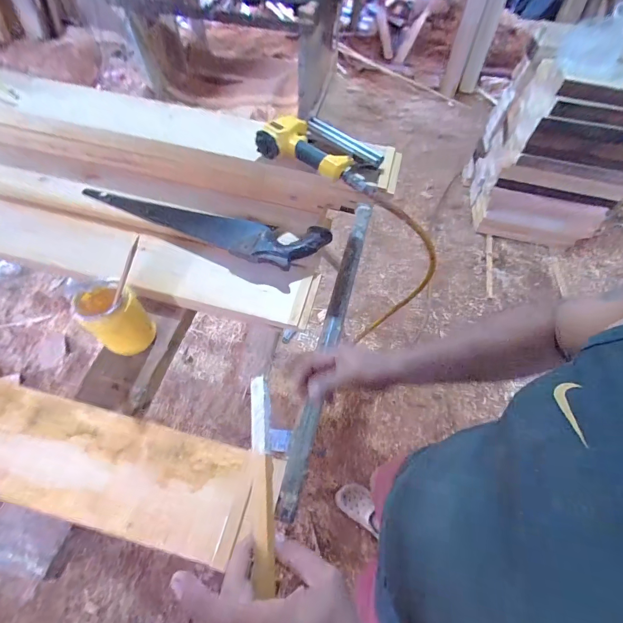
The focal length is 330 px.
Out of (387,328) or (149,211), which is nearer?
(149,211)

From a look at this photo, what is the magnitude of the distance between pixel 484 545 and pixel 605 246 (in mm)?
2210

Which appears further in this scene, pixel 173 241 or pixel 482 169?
pixel 482 169

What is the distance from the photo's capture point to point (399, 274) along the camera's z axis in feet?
6.07

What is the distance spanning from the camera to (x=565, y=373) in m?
0.26

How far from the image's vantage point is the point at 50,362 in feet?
4.82

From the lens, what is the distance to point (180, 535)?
46.2 cm

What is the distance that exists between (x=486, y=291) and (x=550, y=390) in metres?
1.72

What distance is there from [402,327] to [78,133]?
56.41 inches

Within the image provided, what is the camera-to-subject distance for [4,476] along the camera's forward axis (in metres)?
0.48

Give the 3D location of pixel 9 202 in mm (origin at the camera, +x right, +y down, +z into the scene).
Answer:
(-749, -270, 814)

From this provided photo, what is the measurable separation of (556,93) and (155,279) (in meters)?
1.64

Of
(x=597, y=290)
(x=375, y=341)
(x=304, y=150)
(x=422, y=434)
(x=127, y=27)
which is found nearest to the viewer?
(x=304, y=150)

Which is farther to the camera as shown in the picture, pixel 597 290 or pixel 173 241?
pixel 597 290

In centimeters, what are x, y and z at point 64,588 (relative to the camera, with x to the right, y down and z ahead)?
(-82.6, 92.6, 109.8)

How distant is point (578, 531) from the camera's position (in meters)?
0.19

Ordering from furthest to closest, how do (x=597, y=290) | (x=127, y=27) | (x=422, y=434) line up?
1. (x=127, y=27)
2. (x=597, y=290)
3. (x=422, y=434)

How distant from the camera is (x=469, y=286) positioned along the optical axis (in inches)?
71.51

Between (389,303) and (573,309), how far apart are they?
3.224ft

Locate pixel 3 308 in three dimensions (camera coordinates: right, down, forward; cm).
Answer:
(-149.2, -1.4, 159.1)

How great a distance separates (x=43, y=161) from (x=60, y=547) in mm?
931

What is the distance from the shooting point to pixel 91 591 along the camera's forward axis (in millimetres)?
1108

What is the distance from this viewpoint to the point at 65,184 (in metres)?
0.81
